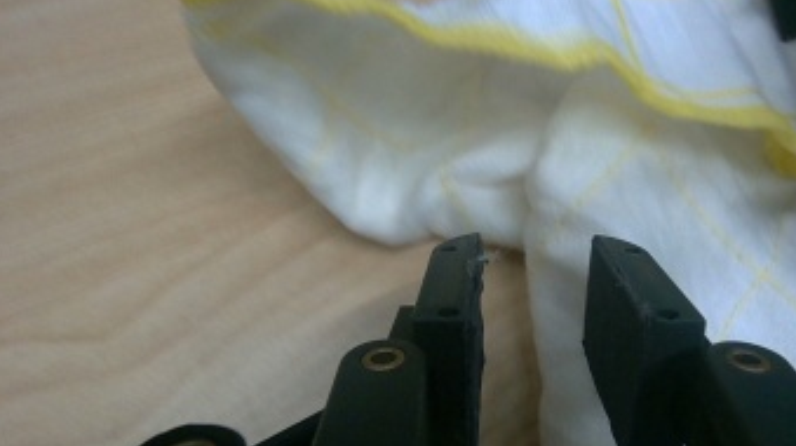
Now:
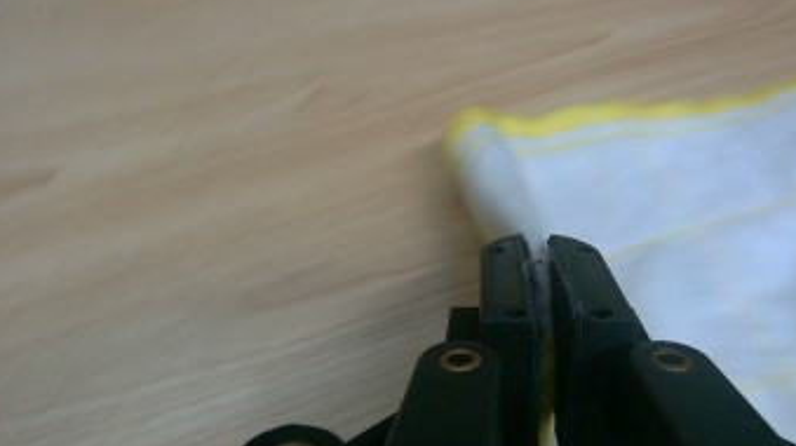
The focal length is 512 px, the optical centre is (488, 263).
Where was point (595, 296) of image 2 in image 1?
on the gripper
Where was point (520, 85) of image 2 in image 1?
out of view
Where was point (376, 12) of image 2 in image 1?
out of view
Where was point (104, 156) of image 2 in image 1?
out of view
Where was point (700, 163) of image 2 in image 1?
out of view
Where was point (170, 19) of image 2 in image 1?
out of view
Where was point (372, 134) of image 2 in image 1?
out of view
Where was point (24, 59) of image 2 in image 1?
out of view
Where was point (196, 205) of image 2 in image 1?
out of view
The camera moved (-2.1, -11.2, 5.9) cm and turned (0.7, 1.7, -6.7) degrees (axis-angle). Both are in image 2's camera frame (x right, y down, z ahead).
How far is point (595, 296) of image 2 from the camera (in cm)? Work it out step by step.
Match in image 1: it moves with the camera, so can't triangulate
Depth by eye ≈ 8.3 cm
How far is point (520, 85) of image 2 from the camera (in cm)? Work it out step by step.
Match in image 1: out of view, so can't triangulate
Depth by eye ≈ 17.1 cm
